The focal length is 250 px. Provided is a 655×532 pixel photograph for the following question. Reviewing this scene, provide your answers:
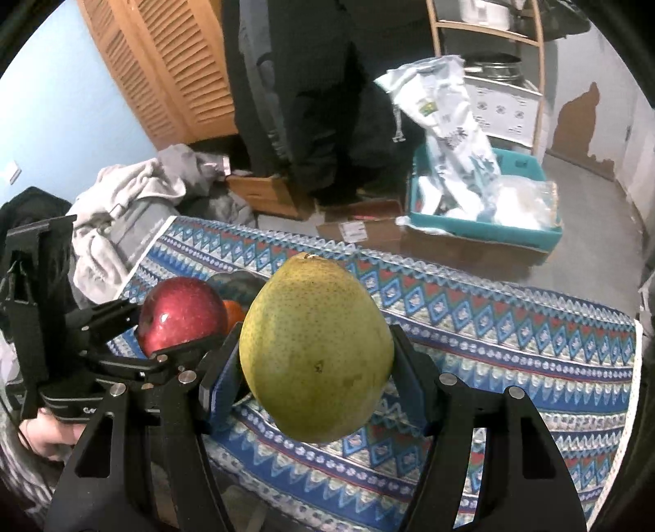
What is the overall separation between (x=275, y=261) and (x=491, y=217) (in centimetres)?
44.3

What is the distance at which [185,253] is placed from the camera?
0.549 metres

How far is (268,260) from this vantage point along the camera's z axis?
461 mm

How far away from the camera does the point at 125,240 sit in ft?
1.827

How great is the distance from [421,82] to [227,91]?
0.561 meters

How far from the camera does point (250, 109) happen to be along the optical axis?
554 mm

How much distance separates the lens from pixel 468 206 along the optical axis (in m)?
0.450

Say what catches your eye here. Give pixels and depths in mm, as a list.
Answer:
- pear (315, 348): 75 mm

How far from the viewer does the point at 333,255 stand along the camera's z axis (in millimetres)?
419

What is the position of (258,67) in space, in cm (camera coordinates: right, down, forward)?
(-13.0, -44.3, 42.9)

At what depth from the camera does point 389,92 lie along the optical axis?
14.46 inches

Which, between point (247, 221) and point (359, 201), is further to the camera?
point (247, 221)

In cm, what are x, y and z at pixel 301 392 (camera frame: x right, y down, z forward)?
(-0.5, 4.1, 7.4)

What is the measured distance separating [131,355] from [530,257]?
885 mm

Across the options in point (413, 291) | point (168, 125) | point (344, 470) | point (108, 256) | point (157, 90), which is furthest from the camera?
point (168, 125)

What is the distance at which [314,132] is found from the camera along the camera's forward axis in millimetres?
508

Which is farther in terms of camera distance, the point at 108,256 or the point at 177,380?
the point at 108,256

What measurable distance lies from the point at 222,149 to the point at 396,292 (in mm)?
1003
